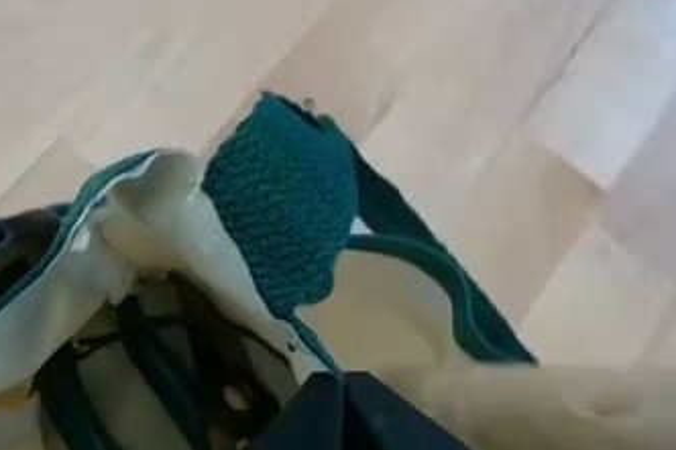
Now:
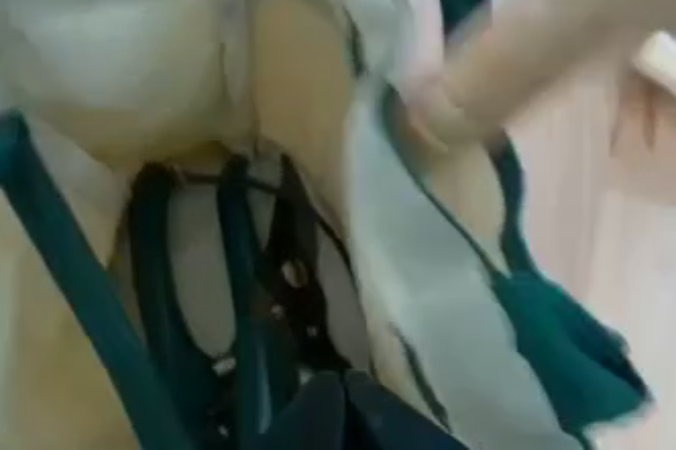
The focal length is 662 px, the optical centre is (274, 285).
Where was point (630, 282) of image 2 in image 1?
out of view
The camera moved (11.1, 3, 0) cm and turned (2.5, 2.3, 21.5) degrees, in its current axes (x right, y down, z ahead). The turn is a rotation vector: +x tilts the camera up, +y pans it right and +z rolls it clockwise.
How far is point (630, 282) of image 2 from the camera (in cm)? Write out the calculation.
Same point in image 1: out of view, so can't triangulate
Depth by eye ≈ 26.1 cm
